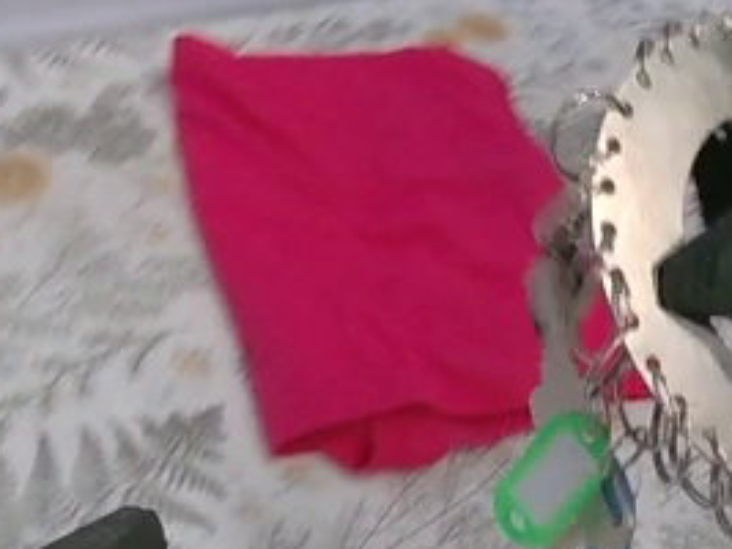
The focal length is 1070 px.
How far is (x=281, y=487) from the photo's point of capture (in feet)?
1.611

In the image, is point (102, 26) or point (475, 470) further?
point (102, 26)

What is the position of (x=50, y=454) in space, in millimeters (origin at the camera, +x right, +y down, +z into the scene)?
(-140, 81, 489)

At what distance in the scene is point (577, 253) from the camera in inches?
10.27

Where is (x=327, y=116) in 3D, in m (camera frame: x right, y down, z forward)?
(-0.021, -0.093, 0.665)

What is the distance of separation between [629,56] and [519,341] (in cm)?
34.6

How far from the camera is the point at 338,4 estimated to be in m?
0.793

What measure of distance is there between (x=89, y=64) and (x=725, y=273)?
0.531 meters

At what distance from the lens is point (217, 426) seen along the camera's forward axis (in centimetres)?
51.0

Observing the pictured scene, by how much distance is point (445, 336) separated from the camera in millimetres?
546

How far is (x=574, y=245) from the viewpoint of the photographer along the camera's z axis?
262 millimetres

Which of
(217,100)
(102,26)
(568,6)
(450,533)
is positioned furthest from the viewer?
(568,6)

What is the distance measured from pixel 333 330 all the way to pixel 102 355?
0.111 m

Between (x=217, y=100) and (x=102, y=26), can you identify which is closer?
(x=217, y=100)

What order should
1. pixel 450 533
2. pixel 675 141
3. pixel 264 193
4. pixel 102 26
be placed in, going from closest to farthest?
pixel 675 141, pixel 450 533, pixel 264 193, pixel 102 26

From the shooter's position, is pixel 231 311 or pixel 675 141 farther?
pixel 231 311

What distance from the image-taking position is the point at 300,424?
49.8 centimetres

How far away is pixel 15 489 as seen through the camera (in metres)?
0.474

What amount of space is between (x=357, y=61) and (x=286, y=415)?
292 mm

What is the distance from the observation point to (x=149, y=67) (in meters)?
0.705

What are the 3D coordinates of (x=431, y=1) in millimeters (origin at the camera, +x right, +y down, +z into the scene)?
(51, -199, 816)

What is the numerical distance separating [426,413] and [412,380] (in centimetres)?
1.8

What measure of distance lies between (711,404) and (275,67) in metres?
0.485
